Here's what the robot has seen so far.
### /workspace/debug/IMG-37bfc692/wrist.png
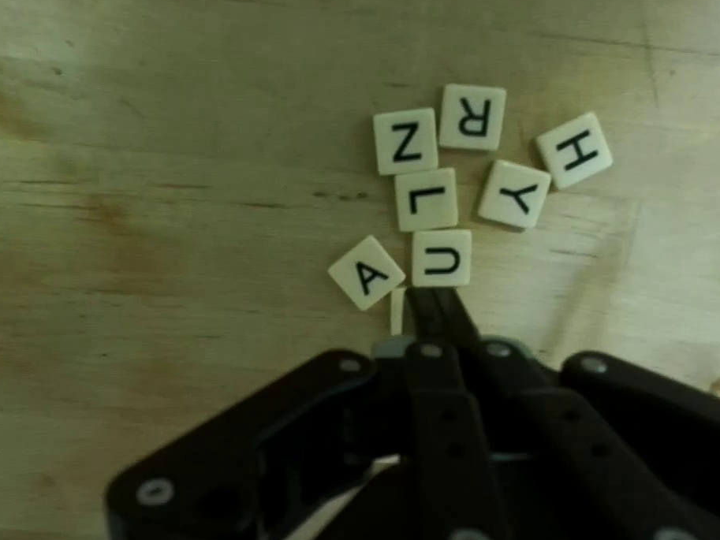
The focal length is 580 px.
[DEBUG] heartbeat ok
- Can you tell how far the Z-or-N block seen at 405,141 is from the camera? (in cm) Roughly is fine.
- 18 centimetres
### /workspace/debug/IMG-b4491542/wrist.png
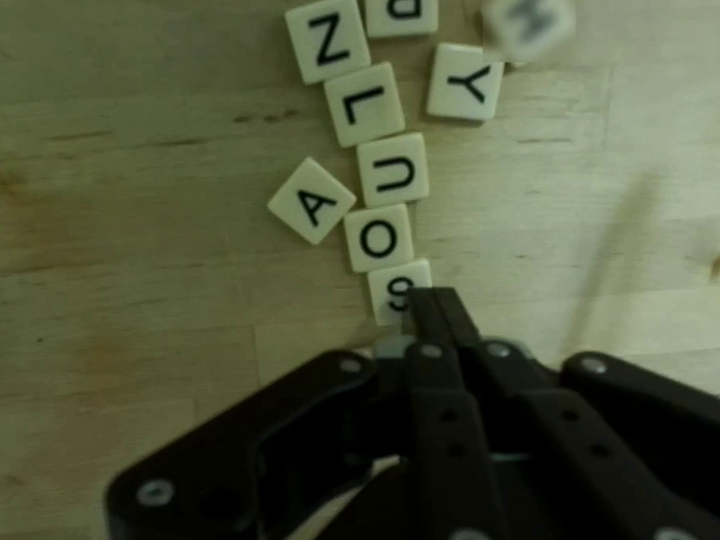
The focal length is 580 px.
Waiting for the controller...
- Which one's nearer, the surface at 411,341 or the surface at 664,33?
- the surface at 411,341
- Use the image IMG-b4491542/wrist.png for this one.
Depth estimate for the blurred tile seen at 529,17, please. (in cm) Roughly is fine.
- 16 centimetres
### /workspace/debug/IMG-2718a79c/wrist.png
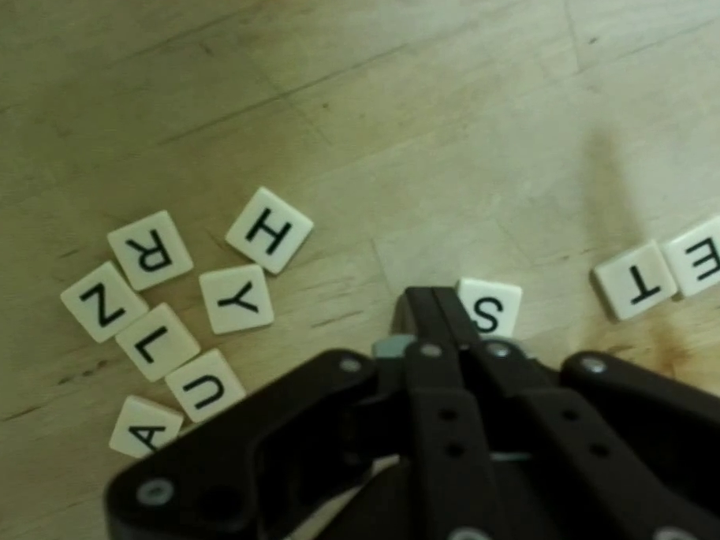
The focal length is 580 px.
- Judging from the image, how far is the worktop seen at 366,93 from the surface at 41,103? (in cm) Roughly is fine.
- 9 centimetres
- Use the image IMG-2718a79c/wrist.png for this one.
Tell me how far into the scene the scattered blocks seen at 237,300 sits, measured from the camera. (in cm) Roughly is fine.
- 17 centimetres
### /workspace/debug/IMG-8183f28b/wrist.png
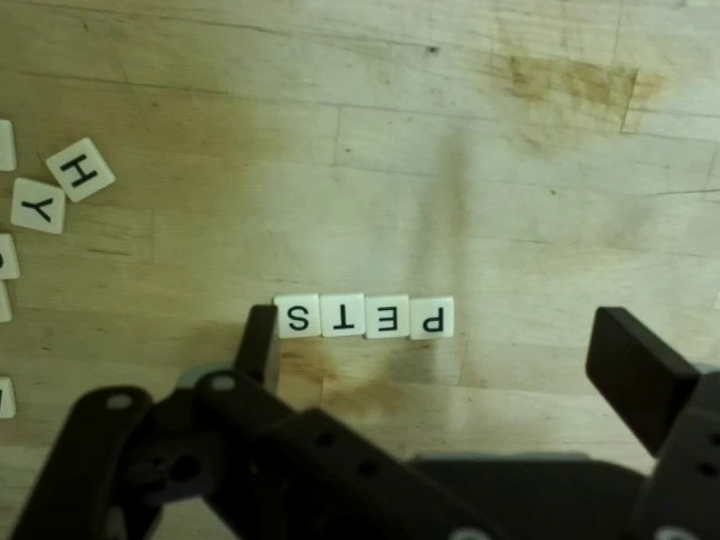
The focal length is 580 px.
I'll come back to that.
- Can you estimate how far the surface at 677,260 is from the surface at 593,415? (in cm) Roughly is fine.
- 8 centimetres
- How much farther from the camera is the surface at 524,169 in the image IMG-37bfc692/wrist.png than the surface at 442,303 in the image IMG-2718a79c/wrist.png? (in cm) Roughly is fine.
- 3 centimetres
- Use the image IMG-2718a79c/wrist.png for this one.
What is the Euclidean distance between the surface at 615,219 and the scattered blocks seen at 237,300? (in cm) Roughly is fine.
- 11 centimetres
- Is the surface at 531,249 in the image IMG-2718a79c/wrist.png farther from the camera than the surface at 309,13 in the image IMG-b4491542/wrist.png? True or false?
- true
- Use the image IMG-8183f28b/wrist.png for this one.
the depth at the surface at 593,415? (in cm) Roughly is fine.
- 28 centimetres
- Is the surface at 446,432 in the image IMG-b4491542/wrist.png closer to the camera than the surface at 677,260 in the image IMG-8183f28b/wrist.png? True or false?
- true
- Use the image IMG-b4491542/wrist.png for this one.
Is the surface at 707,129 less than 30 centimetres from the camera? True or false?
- true
